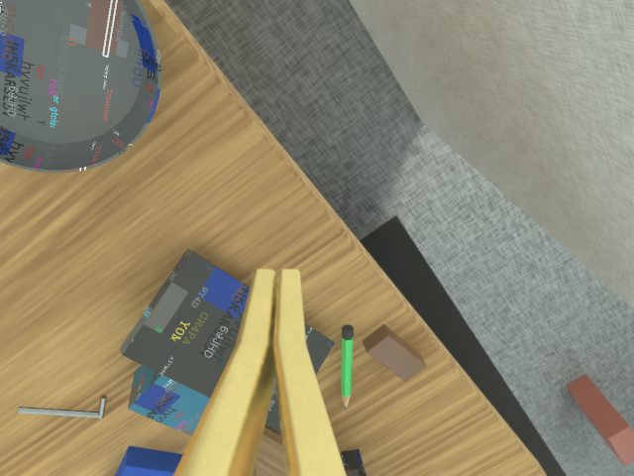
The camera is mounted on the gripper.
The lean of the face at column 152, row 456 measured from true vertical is 0 deg.
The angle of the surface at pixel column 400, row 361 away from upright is 90 deg.
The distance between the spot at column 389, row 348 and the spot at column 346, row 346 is 1.3 inches.
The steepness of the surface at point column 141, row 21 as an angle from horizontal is 59 deg.
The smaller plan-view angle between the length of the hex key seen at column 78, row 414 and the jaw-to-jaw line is 18 deg.
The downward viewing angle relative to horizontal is 58 deg.
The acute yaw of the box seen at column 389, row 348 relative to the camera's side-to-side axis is 48 deg.
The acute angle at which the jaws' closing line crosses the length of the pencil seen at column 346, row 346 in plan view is 89 deg.
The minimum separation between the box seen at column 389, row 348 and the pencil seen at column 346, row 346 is 0.3 inches.
